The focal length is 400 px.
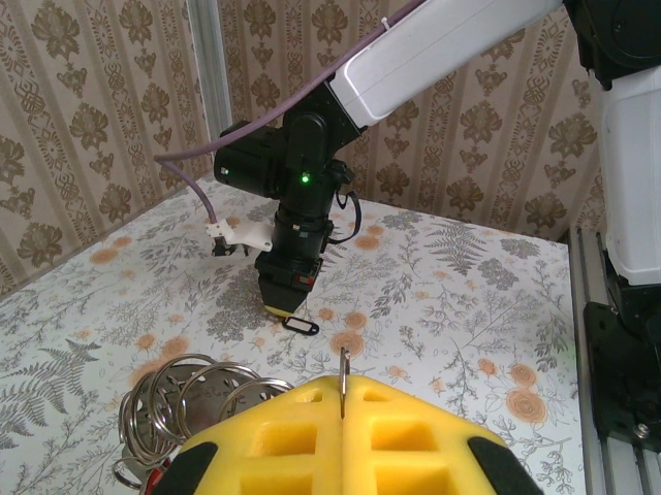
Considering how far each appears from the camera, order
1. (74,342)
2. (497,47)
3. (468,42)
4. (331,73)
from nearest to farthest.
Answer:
(468,42), (331,73), (74,342), (497,47)

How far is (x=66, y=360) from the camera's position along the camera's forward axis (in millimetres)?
454

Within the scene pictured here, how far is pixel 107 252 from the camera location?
625 millimetres

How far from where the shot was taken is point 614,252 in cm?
37.7

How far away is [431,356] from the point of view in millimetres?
469

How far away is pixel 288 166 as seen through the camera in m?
0.391

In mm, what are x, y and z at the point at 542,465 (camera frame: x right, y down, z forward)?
(192, 201, 367)

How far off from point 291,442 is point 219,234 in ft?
1.331

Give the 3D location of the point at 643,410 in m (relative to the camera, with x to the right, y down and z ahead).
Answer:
(0.313, 0.165, 0.403)

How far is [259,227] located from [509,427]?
33.9 centimetres

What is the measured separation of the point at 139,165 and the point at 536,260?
706 mm

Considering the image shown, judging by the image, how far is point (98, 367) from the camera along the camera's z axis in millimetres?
447

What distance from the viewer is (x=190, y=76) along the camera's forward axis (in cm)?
80.0

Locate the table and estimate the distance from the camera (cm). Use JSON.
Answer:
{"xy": [465, 290], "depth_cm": 56.5}

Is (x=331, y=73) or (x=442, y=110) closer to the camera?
(x=331, y=73)

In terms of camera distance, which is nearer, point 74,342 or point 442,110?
point 74,342

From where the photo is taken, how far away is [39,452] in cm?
36.9

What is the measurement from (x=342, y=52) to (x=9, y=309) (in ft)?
2.108

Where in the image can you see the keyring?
(343, 365)
